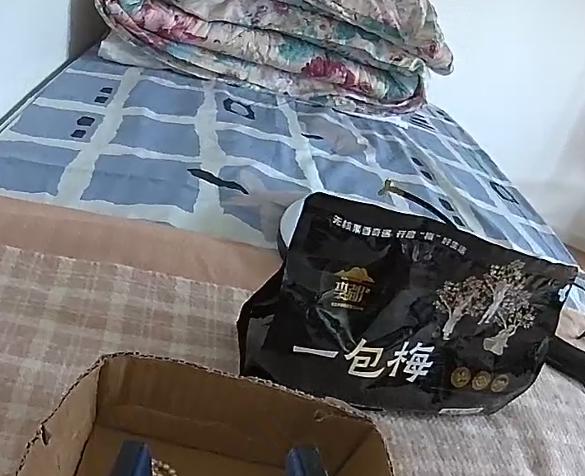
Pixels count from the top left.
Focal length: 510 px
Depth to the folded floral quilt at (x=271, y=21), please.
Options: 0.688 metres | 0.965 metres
0.965 metres
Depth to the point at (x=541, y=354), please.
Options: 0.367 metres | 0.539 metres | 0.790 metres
0.367 metres
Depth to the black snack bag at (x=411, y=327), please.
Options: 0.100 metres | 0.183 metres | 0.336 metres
0.336 metres
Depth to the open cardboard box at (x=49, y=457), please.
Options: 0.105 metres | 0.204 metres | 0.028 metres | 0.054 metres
0.204 metres
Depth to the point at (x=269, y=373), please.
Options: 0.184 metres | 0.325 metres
0.325 metres
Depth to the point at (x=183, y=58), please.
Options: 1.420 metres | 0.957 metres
0.957 metres
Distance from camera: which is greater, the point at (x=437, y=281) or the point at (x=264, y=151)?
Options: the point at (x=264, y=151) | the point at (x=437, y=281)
the point at (x=264, y=151)
